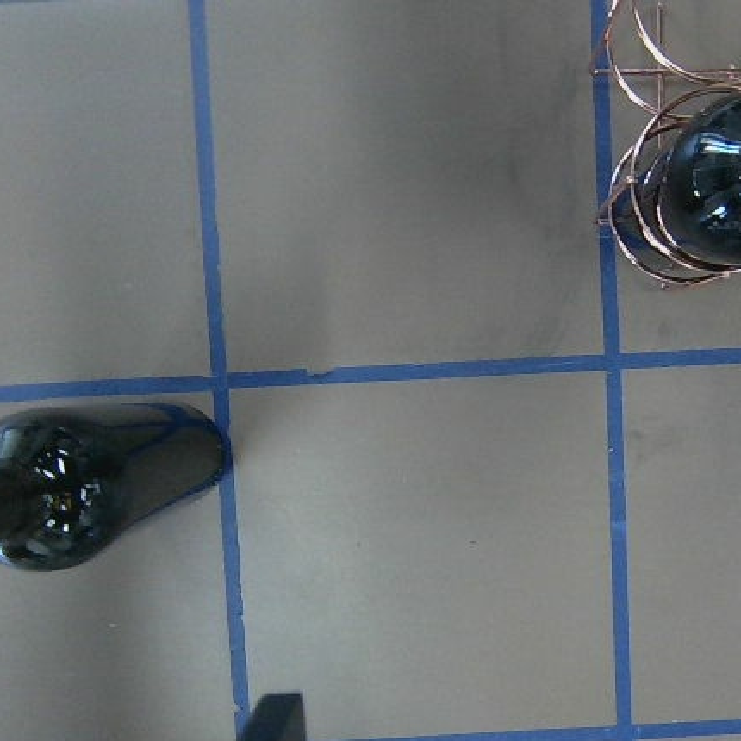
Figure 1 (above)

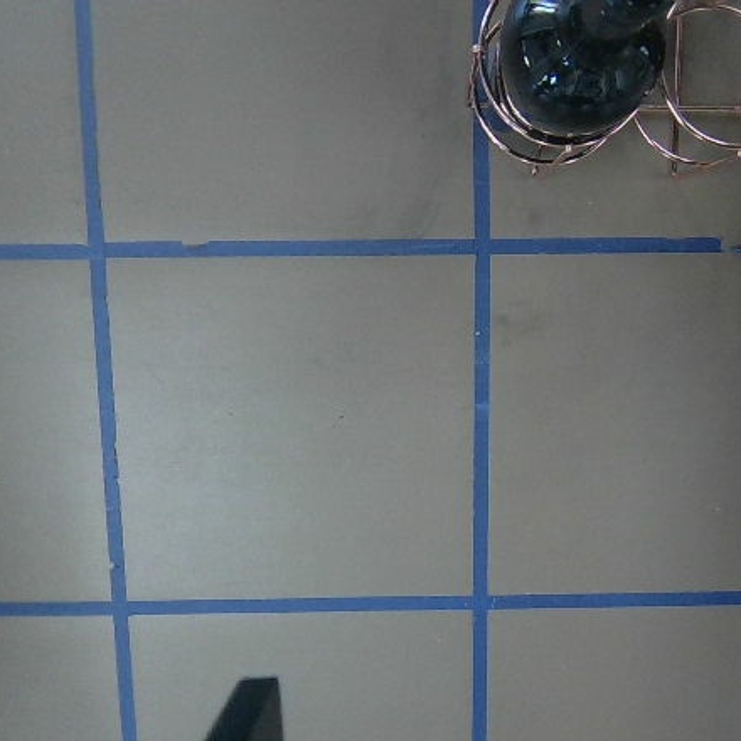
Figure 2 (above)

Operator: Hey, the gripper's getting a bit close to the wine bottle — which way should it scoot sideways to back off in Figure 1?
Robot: right
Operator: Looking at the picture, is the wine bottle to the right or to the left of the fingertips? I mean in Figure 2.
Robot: right
